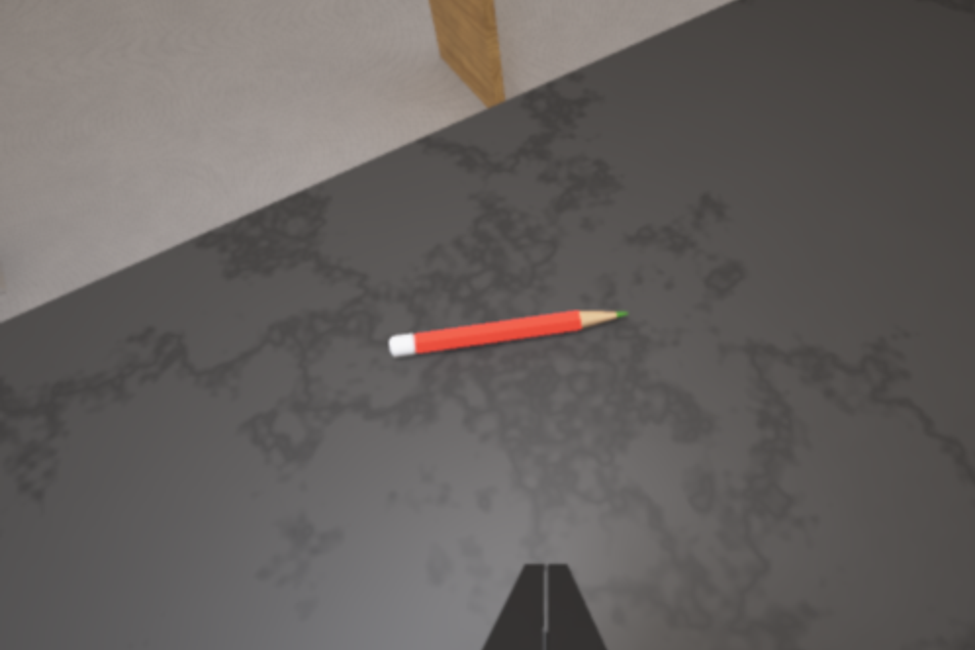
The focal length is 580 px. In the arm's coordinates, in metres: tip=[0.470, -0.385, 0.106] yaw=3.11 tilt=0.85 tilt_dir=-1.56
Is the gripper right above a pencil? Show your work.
Pencil: pixel (498, 331)
Going straight down, the gripper lands at: (553, 608)
Offset right in the image ≈ -0.027 m
Offset up in the image ≈ 0.115 m
Image right, in the arm's axes = (cos(yaw), sin(yaw)) = (cos(3.11), sin(3.11)) = (-1.000, 0.032)
Image up, in the arm's axes = (-sin(yaw), cos(yaw)) = (-0.032, -1.000)
Move = offset right · image right + offset up · image up = -0.027 · (-1.000, 0.032) + 0.115 · (-0.032, -1.000) = (0.023, -0.116) m
Goal = tip + move = (0.470, -0.385) + (0.023, -0.116) = (0.493, -0.501) m
Distance to move = √(0.023² + (-0.116)²) = 0.118 m
Lined up (within 0.02 m)? 0.118 ≥ 0.02, so no
